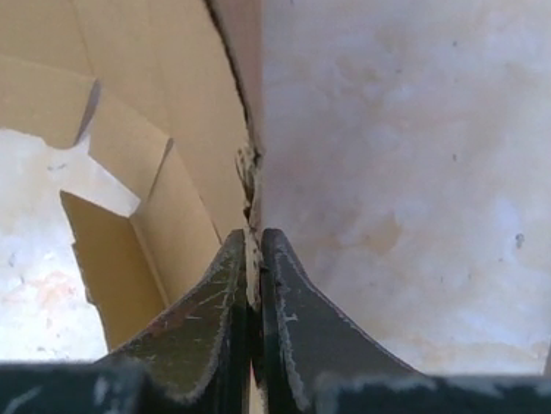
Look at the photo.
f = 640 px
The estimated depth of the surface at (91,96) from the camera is 30 cm.
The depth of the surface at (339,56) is 30 cm.
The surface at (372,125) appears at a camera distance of 29 cm.
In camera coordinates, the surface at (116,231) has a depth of 29 cm.
